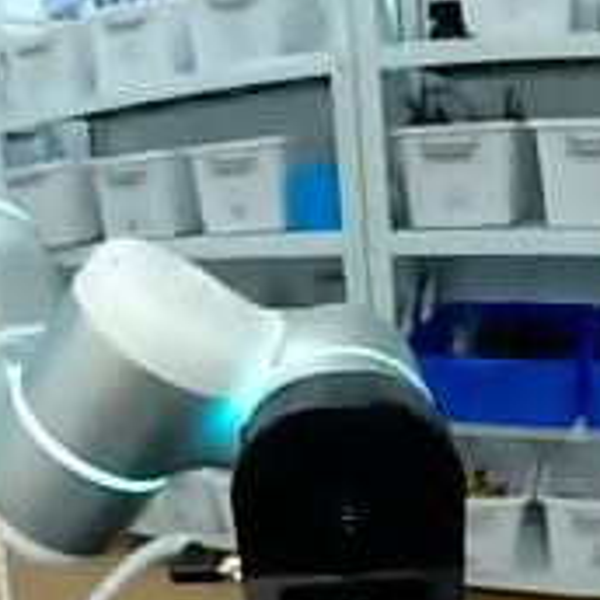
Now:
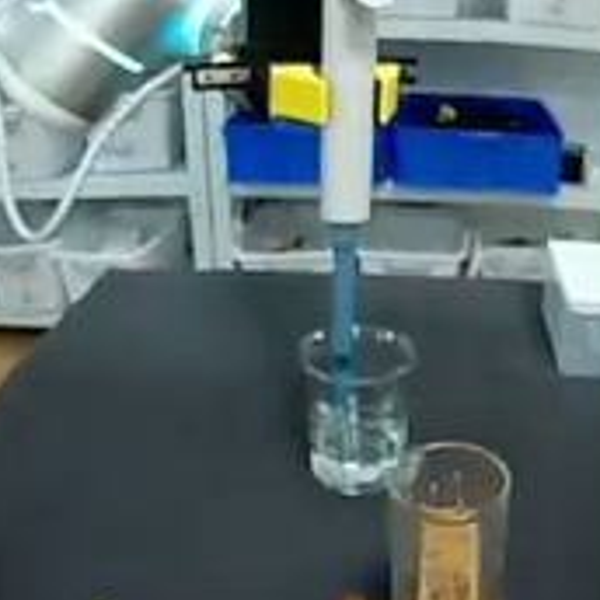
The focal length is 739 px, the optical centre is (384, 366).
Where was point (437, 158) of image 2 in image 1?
out of view
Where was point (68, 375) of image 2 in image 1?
out of view
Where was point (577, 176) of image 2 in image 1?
out of view
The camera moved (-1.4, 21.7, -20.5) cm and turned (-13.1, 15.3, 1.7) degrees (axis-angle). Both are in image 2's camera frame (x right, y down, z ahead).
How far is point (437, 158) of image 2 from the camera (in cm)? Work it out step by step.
Same point in image 1: out of view, so can't triangulate
Estimated depth: about 173.4 cm
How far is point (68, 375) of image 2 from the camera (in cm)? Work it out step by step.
Same point in image 1: out of view, so can't triangulate
Estimated depth: about 55.4 cm
